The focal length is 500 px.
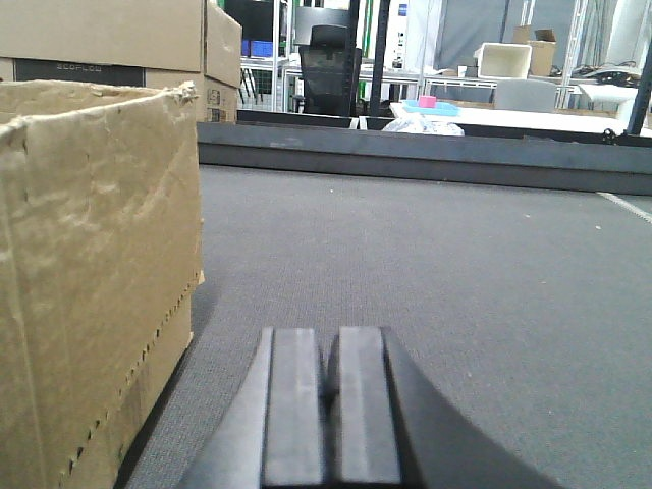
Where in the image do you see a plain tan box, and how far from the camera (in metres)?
[93, 265], 0.204 metres

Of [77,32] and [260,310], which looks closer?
[260,310]

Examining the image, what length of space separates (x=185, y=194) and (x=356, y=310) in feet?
0.691

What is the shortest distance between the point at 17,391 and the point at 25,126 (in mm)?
101

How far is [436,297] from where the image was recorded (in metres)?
0.512

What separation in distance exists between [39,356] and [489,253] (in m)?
0.542

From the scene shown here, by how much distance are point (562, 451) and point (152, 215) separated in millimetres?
293

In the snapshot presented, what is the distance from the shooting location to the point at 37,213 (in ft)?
0.591

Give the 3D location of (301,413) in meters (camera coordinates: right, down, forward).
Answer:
(-0.004, 0.031, 0.085)

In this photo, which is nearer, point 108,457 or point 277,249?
point 108,457

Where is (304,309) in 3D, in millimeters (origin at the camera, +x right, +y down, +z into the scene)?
(-20, 77, 478)

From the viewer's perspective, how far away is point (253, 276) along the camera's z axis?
529 mm

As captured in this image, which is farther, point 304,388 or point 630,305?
point 630,305

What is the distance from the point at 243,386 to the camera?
9.4 centimetres

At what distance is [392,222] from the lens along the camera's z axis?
716 mm

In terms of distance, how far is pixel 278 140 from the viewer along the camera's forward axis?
1024mm

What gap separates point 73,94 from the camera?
1.202ft

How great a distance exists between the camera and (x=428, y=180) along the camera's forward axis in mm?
979
